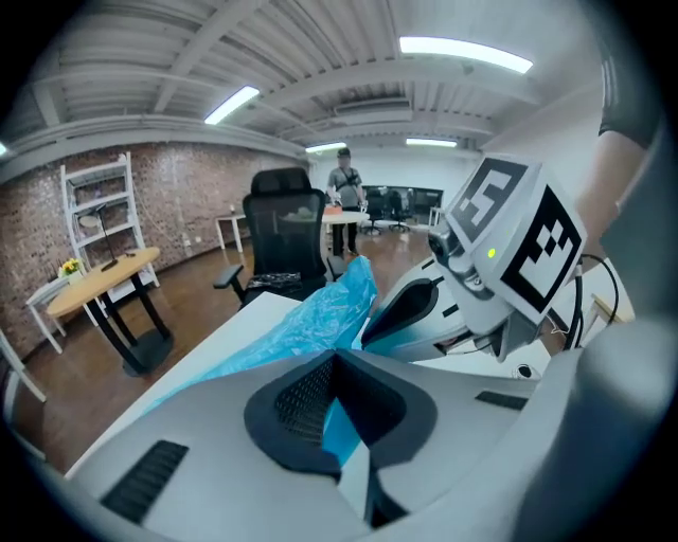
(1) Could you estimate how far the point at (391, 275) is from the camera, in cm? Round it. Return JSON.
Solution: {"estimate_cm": 205}
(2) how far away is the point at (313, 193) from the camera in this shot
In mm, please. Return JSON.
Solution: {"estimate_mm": 921}
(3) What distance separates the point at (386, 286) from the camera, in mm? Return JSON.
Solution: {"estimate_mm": 1823}
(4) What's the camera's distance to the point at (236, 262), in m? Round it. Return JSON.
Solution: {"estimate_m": 2.52}
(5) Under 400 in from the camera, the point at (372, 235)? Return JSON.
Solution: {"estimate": true}
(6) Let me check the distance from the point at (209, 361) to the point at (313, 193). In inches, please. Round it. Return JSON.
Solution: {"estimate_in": 37}
